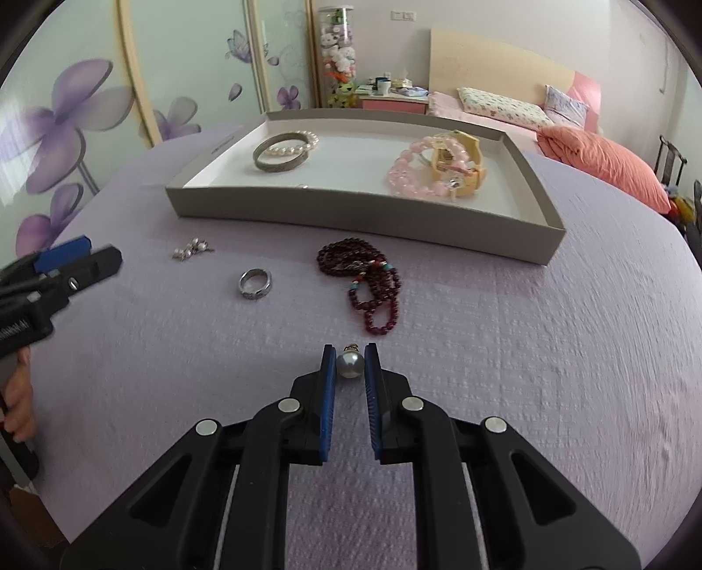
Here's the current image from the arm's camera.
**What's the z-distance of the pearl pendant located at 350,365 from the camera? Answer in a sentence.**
In this image, the depth of the pearl pendant located at 350,365 is roughly 12.0 centimetres.

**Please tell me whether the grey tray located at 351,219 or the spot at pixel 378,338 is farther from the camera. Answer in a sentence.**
Checking the grey tray located at 351,219 against the spot at pixel 378,338, the farther from the camera turns out to be the grey tray located at 351,219.

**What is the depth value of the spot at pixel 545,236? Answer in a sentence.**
In this image, the depth of the spot at pixel 545,236 is roughly 14.3 centimetres.

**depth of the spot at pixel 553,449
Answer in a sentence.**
The spot at pixel 553,449 sits 8.9 centimetres from the camera.

